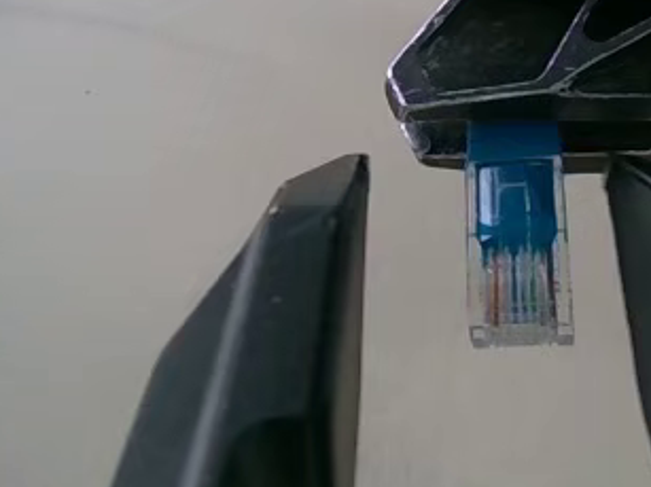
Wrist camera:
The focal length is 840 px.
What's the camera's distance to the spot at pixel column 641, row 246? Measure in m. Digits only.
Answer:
0.098
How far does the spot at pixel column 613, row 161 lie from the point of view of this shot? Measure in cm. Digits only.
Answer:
9.6
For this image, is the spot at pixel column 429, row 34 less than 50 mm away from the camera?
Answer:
no
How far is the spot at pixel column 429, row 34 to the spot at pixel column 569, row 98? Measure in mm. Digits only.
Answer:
18
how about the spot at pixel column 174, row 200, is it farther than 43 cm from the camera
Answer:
no
